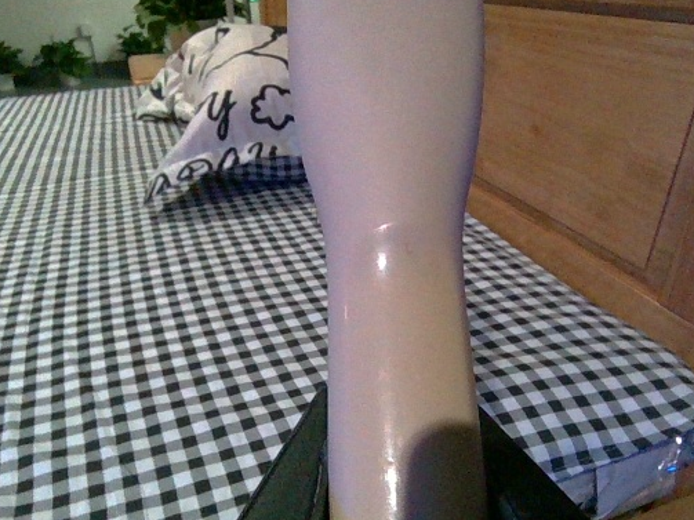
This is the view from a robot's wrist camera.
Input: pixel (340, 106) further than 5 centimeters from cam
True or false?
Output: True
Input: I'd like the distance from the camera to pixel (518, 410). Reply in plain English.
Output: Looking through the camera, pixel (518, 410) is about 39.3 centimeters away.
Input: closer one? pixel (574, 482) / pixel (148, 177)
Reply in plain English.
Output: Of the two, pixel (574, 482) and pixel (148, 177), the one nearest the camera is pixel (574, 482).
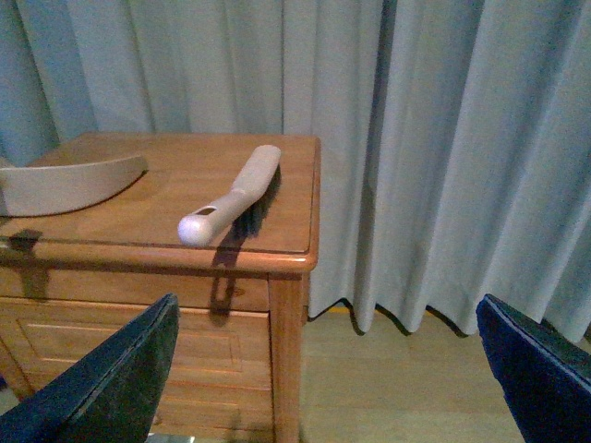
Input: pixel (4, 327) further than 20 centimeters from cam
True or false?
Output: True
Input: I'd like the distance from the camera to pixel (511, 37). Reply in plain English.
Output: Looking through the camera, pixel (511, 37) is about 63.6 centimeters away.
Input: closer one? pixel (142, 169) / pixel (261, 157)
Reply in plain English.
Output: Of the two, pixel (142, 169) and pixel (261, 157), the one nearest the camera is pixel (261, 157).
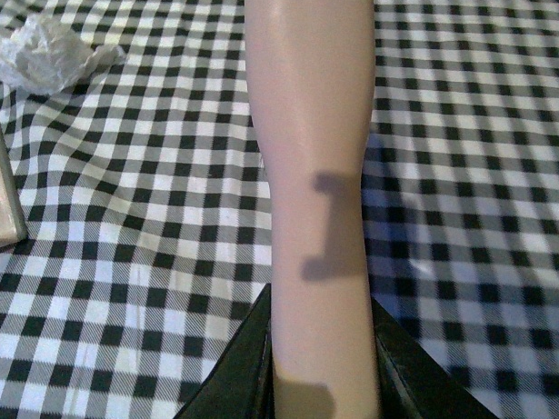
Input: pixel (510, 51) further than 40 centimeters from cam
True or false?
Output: False
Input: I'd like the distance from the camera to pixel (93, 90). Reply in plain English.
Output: Looking through the camera, pixel (93, 90) is about 24.9 centimeters away.
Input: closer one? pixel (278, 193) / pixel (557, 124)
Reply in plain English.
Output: Of the two, pixel (278, 193) and pixel (557, 124), the one nearest the camera is pixel (278, 193).
